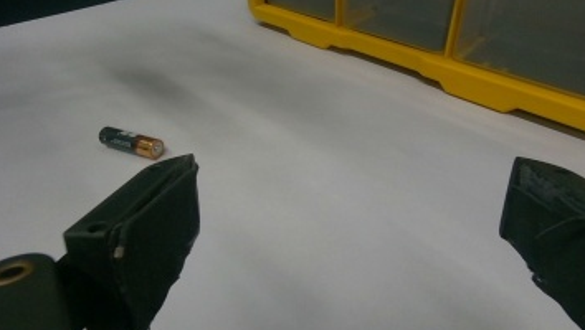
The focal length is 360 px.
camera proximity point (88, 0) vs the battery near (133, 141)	battery near (133, 141)
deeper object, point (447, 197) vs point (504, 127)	point (504, 127)
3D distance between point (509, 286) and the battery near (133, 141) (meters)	0.24
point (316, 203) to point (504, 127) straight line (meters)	0.16
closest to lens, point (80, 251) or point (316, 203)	point (80, 251)
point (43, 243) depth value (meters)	0.21
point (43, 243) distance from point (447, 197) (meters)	0.23
